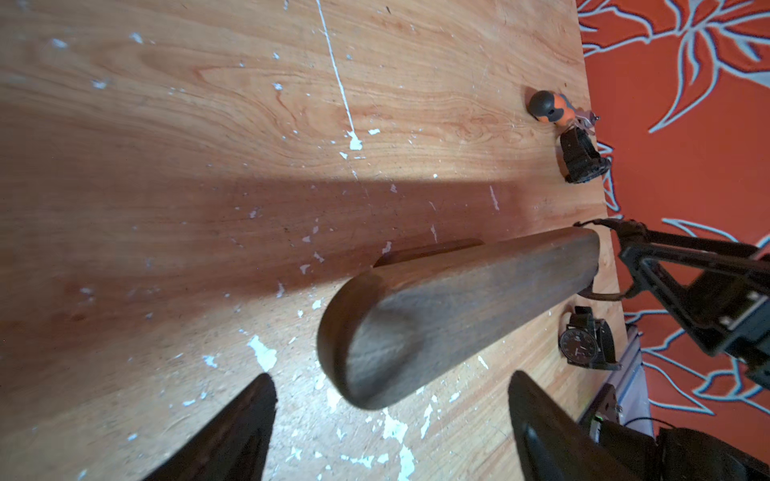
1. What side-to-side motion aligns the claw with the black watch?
0.247 m to the right.
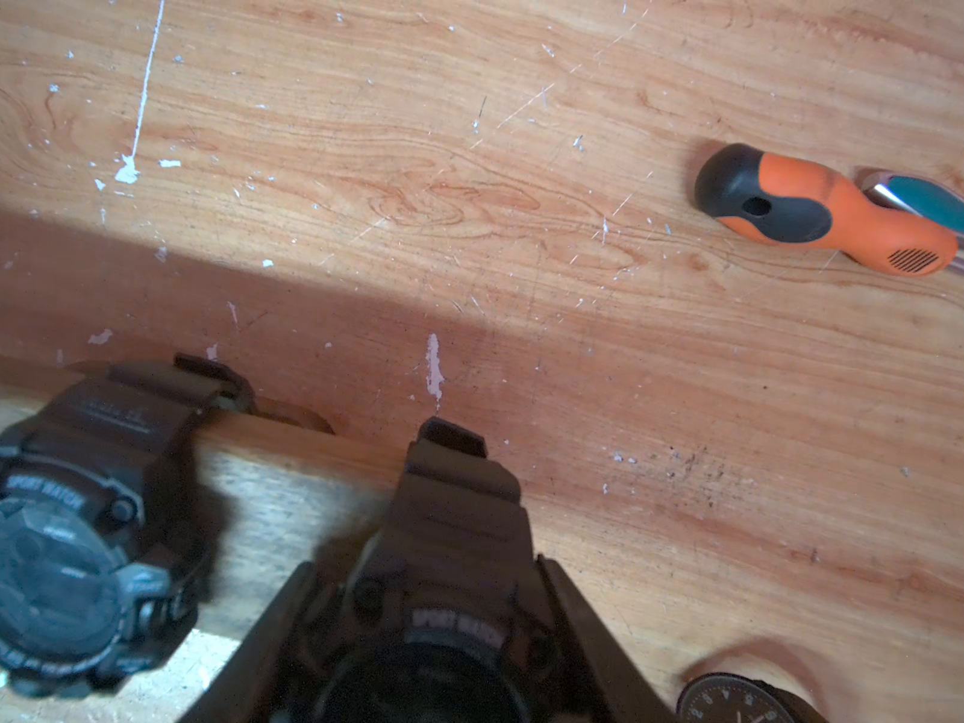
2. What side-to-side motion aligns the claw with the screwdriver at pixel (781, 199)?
0.146 m to the right.
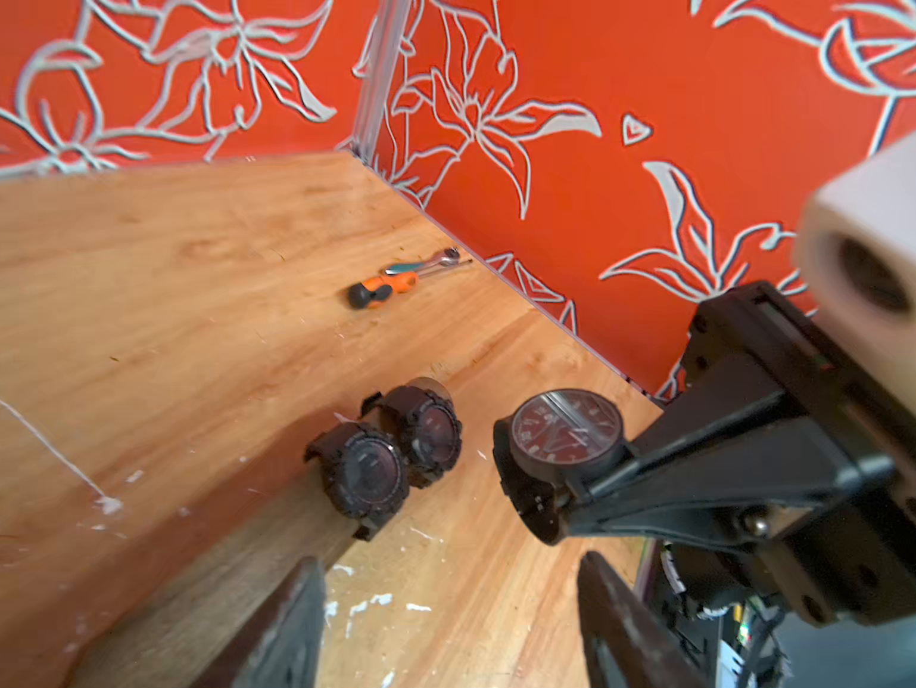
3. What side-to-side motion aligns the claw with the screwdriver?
0.089 m to the left.
